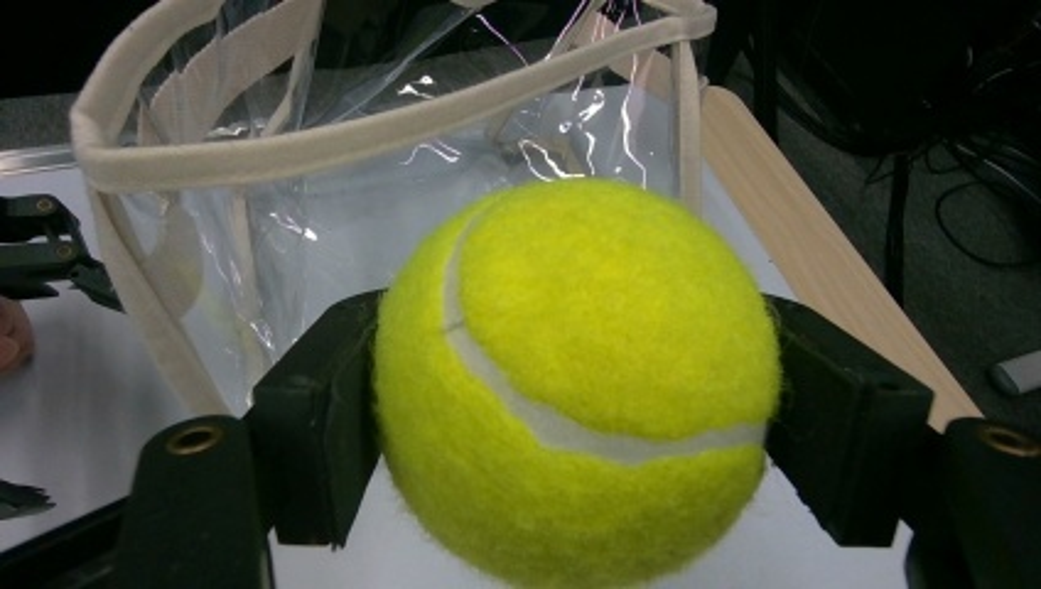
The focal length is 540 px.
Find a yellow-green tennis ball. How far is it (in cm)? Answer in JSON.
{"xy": [580, 364], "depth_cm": 6.5}
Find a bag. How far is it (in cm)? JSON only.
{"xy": [276, 168], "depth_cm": 12.2}
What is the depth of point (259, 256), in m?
0.34
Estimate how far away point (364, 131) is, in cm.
13.0
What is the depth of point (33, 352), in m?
0.30
